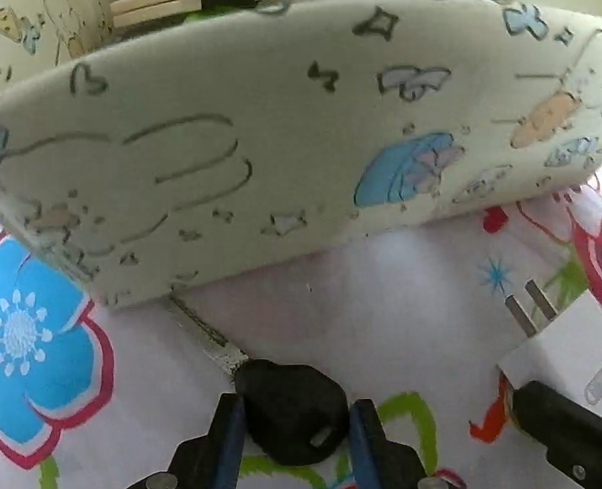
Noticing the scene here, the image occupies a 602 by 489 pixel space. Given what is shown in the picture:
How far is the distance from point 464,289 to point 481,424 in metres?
0.049

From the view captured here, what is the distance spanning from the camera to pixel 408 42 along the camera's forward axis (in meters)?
0.061

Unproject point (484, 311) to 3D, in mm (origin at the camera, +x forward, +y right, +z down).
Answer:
(137, 67, 23)

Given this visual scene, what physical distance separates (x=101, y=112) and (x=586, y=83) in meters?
0.106

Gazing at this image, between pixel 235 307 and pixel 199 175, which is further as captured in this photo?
pixel 235 307

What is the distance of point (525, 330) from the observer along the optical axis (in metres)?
0.135

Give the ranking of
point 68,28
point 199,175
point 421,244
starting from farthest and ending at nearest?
point 421,244
point 68,28
point 199,175

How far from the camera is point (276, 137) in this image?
7.4 cm

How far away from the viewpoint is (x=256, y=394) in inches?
4.58

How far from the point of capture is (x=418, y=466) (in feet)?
0.272

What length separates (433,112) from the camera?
0.079 metres

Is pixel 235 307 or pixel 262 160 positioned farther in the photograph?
pixel 235 307

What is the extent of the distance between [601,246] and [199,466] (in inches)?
7.36

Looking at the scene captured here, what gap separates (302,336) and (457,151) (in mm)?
75

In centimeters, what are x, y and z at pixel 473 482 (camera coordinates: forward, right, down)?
(11.1, 5.9, 7.8)

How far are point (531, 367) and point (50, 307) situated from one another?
0.555 feet

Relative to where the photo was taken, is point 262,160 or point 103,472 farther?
point 103,472

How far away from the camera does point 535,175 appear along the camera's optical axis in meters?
0.125

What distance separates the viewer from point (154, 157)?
2.67 inches

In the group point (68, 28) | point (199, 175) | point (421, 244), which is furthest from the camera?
point (421, 244)

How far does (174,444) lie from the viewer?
0.113 metres

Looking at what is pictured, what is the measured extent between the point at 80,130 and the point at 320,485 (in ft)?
0.377

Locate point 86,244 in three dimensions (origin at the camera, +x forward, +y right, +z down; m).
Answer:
(0.084, -0.049, -0.001)
